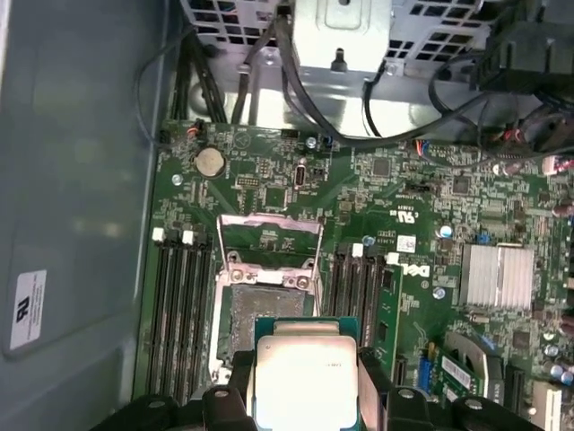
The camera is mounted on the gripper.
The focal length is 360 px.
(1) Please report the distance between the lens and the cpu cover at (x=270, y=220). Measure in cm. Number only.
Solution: 26
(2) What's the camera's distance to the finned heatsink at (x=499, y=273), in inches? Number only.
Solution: 9
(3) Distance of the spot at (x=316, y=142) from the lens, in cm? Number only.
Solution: 26
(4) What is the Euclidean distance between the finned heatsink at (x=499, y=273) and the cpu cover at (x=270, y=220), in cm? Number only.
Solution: 16
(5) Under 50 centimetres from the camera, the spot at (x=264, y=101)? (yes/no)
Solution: Yes.
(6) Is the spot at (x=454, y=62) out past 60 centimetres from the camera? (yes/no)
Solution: No.
